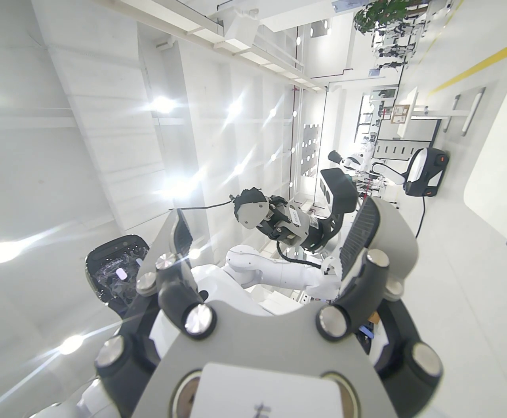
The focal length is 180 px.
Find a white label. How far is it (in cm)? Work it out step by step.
Pixel: (227, 391)
Opposite edges: (197, 390), (339, 390)
Span in pixels = 339 - 197 = 142 px
Physical span ≈ 3.6 cm
Distance = focal length · physical span / span in pixels = 180 · 3.6 / 142 = 4.6 cm
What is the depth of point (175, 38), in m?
4.10
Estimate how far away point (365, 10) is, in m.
3.81
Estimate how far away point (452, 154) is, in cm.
213.7
